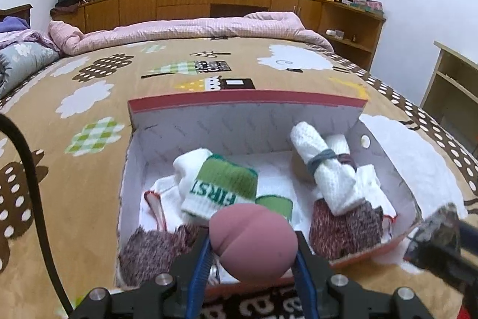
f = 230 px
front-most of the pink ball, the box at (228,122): the pink ball
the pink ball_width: 3.5 centimetres
